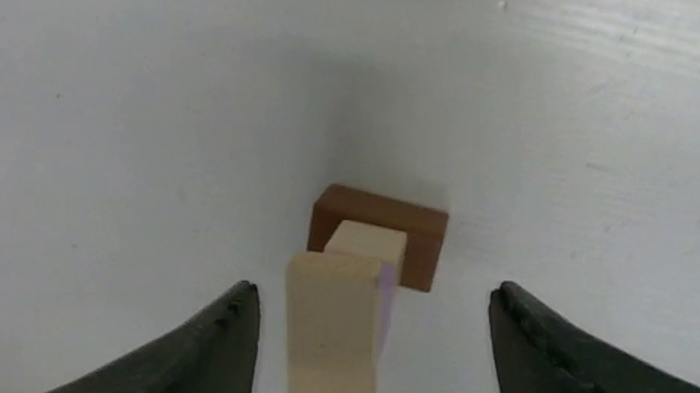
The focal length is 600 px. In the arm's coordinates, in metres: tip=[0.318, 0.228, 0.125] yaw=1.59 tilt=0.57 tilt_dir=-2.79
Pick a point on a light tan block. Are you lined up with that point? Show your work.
Light tan block: pixel (336, 290)
Spot straight below the gripper: (438, 162)
Error right in the image ~ -0.021 m
Error up in the image ~ -0.019 m
Image right, in the arm's axes = (cos(yaw), sin(yaw)) = (cos(1.59), sin(1.59)) = (-0.019, 1.000)
Image up, in the arm's axes = (-sin(yaw), cos(yaw)) = (-1.000, -0.019)
Move = error right * image right + error up * image up = -0.021 * (-0.019, 1.000) + (-0.019) * (-1.000, -0.019) = (0.019, -0.021) m
Target = tip + move = (0.318, 0.228) + (0.019, -0.021) = (0.337, 0.207) m
Length of the move = sqrt(0.019**2 + (-0.021)**2) = 0.028 m
Lined up (within 0.02 m)? 0.028 >= 0.02, so no
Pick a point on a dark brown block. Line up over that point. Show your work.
Dark brown block: pixel (339, 204)
Spot straight below the gripper: (438, 162)
Error right in the image ~ -0.042 m
Error up in the image ~ -0.015 m
Image right, in the arm's axes = (cos(yaw), sin(yaw)) = (cos(1.59), sin(1.59)) = (-0.019, 1.000)
Image up, in the arm's axes = (-sin(yaw), cos(yaw)) = (-1.000, -0.019)
Move = error right * image right + error up * image up = -0.042 * (-0.019, 1.000) + (-0.015) * (-1.000, -0.019) = (0.016, -0.042) m
Target = tip + move = (0.318, 0.228) + (0.016, -0.042) = (0.334, 0.186) m
Length of the move = sqrt(0.016**2 + (-0.042)**2) = 0.045 m
Lined up before the move (within 0.02 m)? 0.045 >= 0.02, so no
